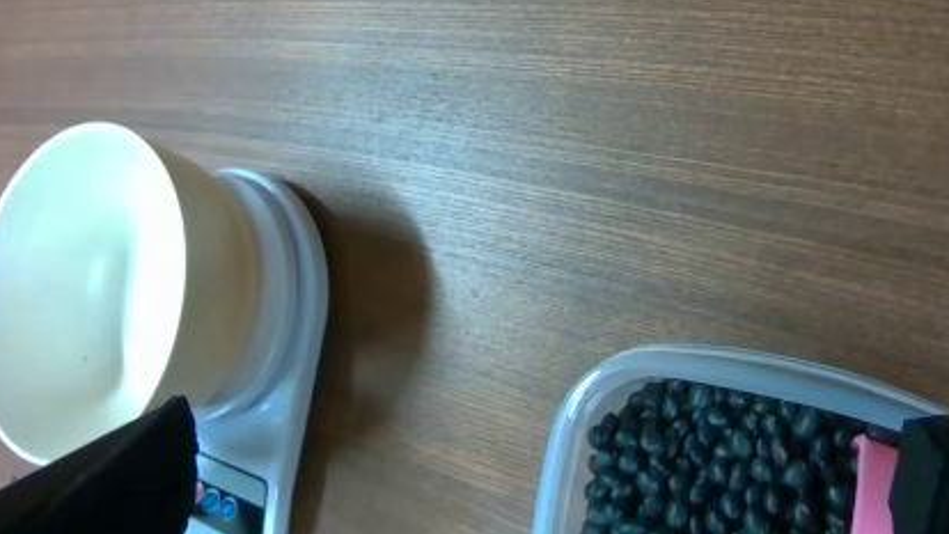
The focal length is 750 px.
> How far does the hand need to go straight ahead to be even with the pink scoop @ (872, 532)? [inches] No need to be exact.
3 inches
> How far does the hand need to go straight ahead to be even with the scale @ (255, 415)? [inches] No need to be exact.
9 inches
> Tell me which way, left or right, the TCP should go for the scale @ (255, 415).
left
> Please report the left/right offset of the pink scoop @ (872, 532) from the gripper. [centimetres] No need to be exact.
9 centimetres to the right
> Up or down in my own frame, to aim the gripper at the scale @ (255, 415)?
down
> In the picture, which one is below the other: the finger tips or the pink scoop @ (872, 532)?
the pink scoop @ (872, 532)
